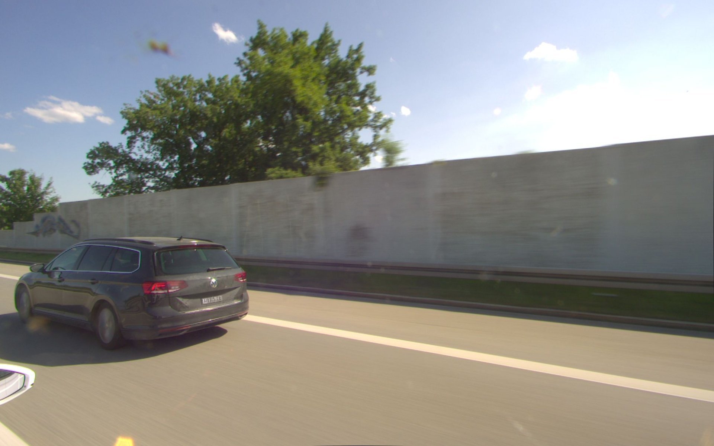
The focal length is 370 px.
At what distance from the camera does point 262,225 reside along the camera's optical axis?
13.6 metres

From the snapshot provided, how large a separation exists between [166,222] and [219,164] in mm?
33489

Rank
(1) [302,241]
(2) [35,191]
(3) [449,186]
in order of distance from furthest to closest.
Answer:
(2) [35,191], (1) [302,241], (3) [449,186]

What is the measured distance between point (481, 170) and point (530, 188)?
126 centimetres

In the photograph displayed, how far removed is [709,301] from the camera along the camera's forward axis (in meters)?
6.33

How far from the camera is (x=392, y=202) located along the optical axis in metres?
10.8

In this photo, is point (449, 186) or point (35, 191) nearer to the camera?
point (449, 186)

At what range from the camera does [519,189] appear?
905cm

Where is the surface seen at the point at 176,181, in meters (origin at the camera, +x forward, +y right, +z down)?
(45.57, -22.55, -5.81)

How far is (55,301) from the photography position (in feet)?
18.2

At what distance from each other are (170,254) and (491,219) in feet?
24.9

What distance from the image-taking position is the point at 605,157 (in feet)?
26.7

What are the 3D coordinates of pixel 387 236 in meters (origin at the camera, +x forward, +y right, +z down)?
(10.94, 0.89, 0.21)

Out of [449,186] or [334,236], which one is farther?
[334,236]

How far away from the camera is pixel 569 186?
8.51 metres

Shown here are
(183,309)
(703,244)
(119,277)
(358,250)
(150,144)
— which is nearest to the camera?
(183,309)

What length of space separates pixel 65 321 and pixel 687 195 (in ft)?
37.5

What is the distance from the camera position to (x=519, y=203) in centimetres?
907

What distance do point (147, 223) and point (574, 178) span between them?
57.7ft

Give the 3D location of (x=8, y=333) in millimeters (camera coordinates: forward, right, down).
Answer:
(5535, -5286, 1508)

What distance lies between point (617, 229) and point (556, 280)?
2.43m

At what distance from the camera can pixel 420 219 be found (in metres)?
10.4

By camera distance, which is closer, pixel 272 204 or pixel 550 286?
pixel 550 286
